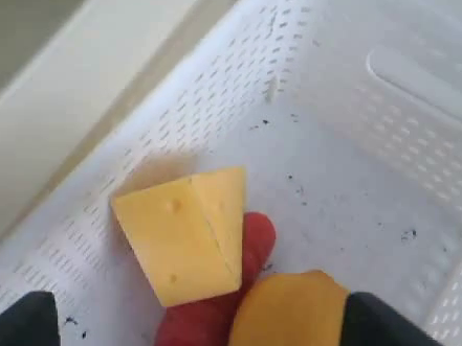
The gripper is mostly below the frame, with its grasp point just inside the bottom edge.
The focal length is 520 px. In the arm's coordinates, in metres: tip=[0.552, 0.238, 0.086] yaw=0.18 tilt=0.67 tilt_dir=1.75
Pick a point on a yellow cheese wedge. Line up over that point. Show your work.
Yellow cheese wedge: at (180, 224)
Going straight down, the gripper lands at: (195, 339)
Error right in the image: about -0.007 m
Error up in the image: about 0.039 m
Image right, in the arm's axes = (cos(yaw), sin(yaw)) = (cos(0.18), sin(0.18)) = (0.984, 0.179)
Image up, in the arm's axes = (-sin(yaw), cos(yaw)) = (-0.179, 0.984)
Move = error right * image right + error up * image up = -0.007 * (0.984, 0.179) + 0.039 * (-0.179, 0.984) = (-0.014, 0.037) m
New position = tip + move = (0.552, 0.238) + (-0.014, 0.037) = (0.538, 0.275) m
Distance to move = sqrt((-0.014)^2 + 0.037^2) = 0.040 m
Lined up before moving (within 0.02 m)? 0.040 >= 0.02, so no
